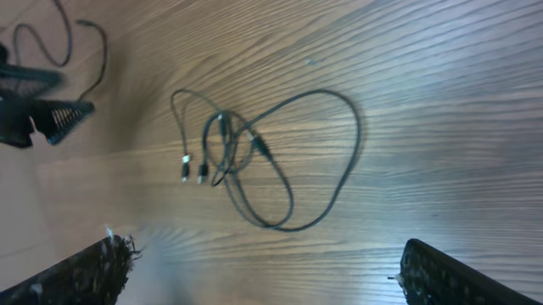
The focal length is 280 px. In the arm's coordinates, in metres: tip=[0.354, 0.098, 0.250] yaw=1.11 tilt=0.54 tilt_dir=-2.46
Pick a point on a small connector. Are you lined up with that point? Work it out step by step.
Small connector: at (204, 169)
Where the gripper would land: (376, 140)
Gap right in the picture ≈ -0.265 m
Gap up in the picture ≈ -0.073 m
Picture right, in the arm's axes = (cos(yaw), sin(yaw)) = (cos(1.11), sin(1.11)) = (0.445, 0.896)
Picture up, in the arm's axes = (-sin(yaw), cos(yaw)) = (-0.896, 0.445)
Move = gap right × picture right + gap up × picture up = -0.265 × (0.445, 0.896) + (-0.073) × (-0.896, 0.445) = (-0.053, -0.270) m
Target = tip + move = (0.354, 0.098) + (-0.053, -0.270) = (0.301, -0.172) m
Distance to move = √((-0.053)² + (-0.270)²) = 0.275 m
Lined up (within 0.02 m)? 0.275 ≥ 0.02, so no
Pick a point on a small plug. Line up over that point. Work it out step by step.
Small plug: at (185, 170)
Where the gripper would land: (376, 140)
Gap right in the picture ≈ -0.309 m
Gap up in the picture ≈ -0.083 m
Picture right, in the arm's axes = (cos(yaw), sin(yaw)) = (cos(1.11), sin(1.11)) = (0.445, 0.896)
Picture up, in the arm's axes = (-sin(yaw), cos(yaw)) = (-0.896, 0.445)
Move = gap right × picture right + gap up × picture up = -0.309 × (0.445, 0.896) + (-0.083) × (-0.896, 0.445) = (-0.063, -0.314) m
Target = tip + move = (0.354, 0.098) + (-0.063, -0.314) = (0.291, -0.216) m
Distance to move = √((-0.063)² + (-0.314)²) = 0.320 m
Lined up before the move (within 0.02 m)? 0.320 ≥ 0.02, so no
